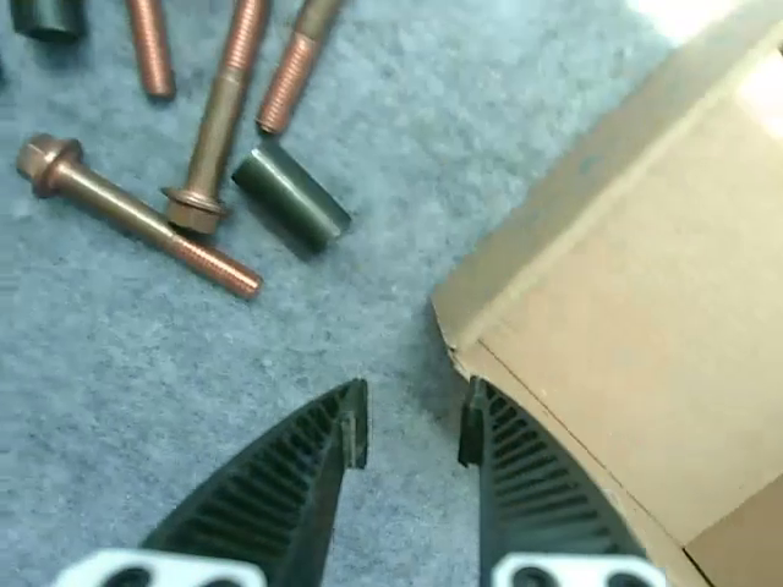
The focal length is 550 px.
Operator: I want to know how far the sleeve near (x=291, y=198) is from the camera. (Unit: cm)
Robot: 16.3
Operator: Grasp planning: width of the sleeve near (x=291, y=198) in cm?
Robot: 1.6
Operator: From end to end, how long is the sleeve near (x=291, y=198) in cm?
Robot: 3.5
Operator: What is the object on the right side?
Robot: It is a brown cardboard box, partly out of view.
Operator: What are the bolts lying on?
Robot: The bolts are lying on a blue-grey surface.
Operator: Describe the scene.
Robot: Several copper-coloured bolts and dark cylinders lie on a blue-grey surface at the upper left. A cardboard box takes up much of the right side. Two black gripper fingers reach in from the bottom, with nothing held between them.
